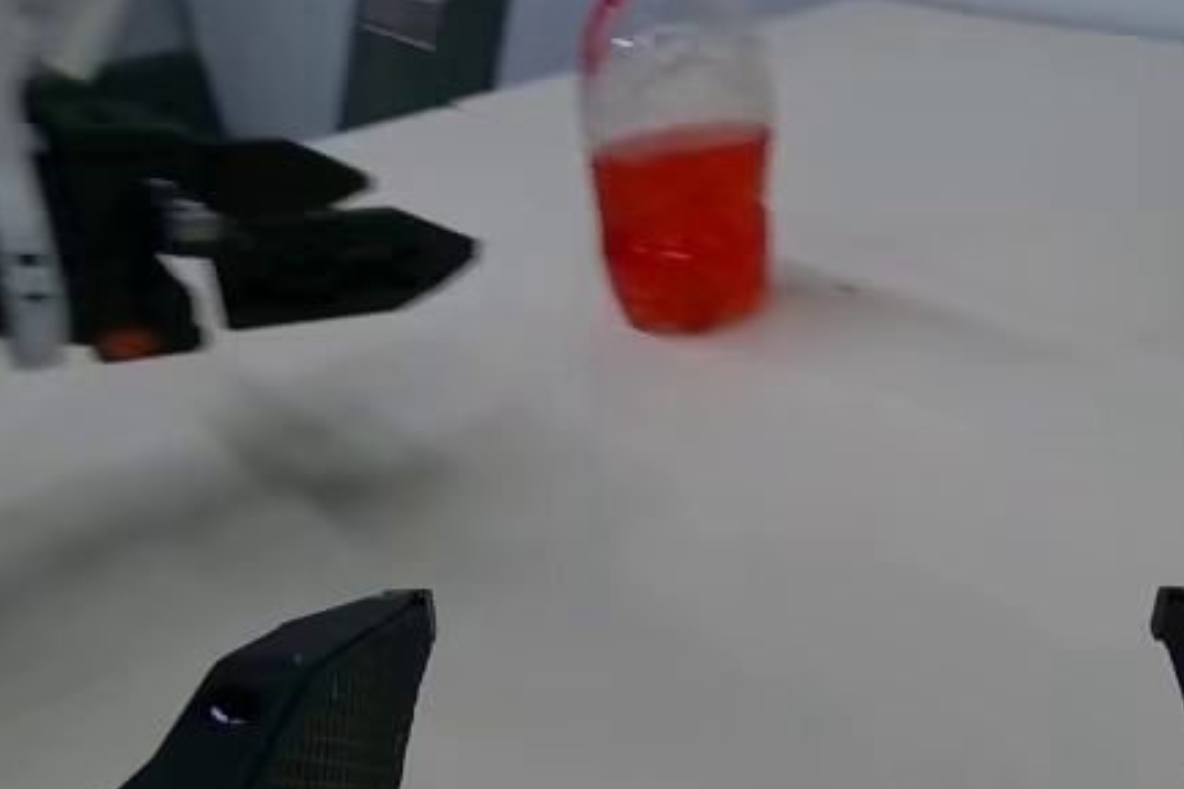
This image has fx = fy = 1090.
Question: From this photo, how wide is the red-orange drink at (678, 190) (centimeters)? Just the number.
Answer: 6.0

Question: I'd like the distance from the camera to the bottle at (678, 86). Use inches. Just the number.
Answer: 14.2

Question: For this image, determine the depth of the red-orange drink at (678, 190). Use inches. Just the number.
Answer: 14.9

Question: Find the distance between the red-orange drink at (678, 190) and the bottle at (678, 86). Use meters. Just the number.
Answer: 0.034

